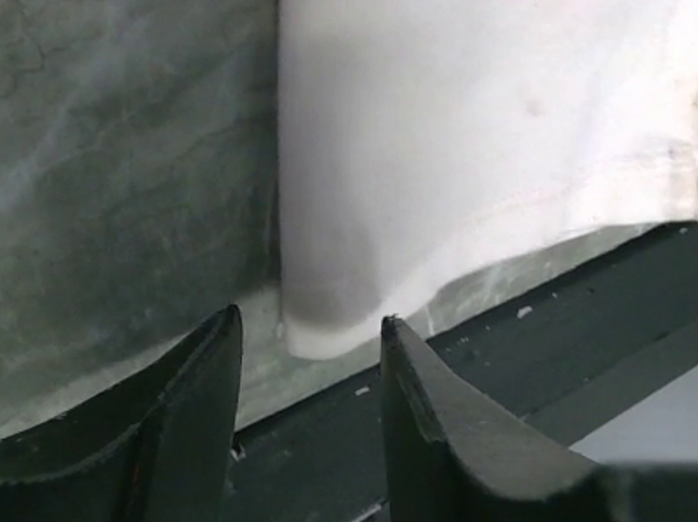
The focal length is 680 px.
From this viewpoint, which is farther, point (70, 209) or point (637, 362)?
point (637, 362)

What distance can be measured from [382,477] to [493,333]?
6.3 cm

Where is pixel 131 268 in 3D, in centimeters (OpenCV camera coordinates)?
(-4.3, 0.2, 13.5)

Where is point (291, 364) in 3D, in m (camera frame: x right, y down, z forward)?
(-0.015, 0.027, 0.181)

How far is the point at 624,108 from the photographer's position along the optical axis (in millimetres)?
191

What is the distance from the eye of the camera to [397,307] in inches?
6.80

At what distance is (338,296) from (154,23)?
2.94 inches

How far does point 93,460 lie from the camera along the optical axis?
0.228 feet

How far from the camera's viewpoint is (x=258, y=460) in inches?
7.68

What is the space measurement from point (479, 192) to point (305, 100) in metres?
0.06

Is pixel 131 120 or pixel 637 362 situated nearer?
pixel 131 120

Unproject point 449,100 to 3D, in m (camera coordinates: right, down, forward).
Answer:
(0.022, -0.035, 0.149)

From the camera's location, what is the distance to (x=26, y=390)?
0.14m

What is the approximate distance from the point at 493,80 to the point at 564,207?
0.186ft

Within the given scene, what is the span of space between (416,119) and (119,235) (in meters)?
0.07

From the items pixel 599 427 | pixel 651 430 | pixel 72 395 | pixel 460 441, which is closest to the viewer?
pixel 460 441

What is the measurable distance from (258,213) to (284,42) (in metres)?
0.04

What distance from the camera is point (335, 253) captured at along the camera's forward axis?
0.15m

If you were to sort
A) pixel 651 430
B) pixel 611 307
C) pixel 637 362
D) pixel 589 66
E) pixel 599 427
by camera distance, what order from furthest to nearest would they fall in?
pixel 651 430 > pixel 599 427 > pixel 637 362 > pixel 611 307 > pixel 589 66

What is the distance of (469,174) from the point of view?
0.17m

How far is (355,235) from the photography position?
0.505 feet

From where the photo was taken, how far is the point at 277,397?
0.612 feet

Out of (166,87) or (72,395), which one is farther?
(72,395)
